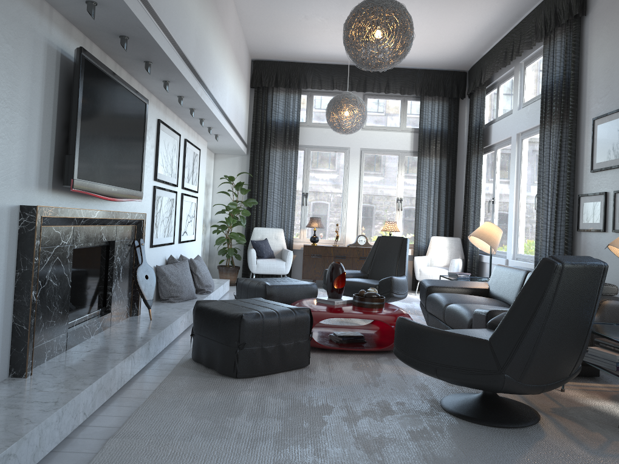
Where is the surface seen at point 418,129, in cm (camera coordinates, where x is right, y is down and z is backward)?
(164, -155, -804)

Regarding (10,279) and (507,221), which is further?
(507,221)

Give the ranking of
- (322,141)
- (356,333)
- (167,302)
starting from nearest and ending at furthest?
(356,333) < (167,302) < (322,141)

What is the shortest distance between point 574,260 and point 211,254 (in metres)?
6.30

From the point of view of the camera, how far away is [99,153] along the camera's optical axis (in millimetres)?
2988

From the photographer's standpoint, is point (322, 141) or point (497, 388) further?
point (322, 141)

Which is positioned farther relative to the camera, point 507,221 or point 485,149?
point 485,149

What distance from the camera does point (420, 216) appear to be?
796 cm

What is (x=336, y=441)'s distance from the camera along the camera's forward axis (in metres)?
2.26

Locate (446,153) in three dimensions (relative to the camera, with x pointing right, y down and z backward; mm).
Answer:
(2041, -1161, -7958)

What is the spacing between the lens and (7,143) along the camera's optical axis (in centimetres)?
227

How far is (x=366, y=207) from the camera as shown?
808cm

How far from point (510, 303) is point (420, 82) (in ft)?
14.8

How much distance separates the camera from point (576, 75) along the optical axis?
15.8ft

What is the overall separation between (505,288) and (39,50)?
3.79m

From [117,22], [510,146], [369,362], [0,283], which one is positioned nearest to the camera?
[0,283]

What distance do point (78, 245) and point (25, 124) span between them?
882 millimetres

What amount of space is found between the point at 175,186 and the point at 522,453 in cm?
392

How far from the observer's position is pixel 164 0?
3124 mm

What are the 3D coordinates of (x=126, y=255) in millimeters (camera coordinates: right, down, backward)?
(-1296, 165, -3826)

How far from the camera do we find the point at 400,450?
221 centimetres

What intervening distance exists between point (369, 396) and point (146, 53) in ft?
7.81

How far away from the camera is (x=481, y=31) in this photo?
20.8 feet
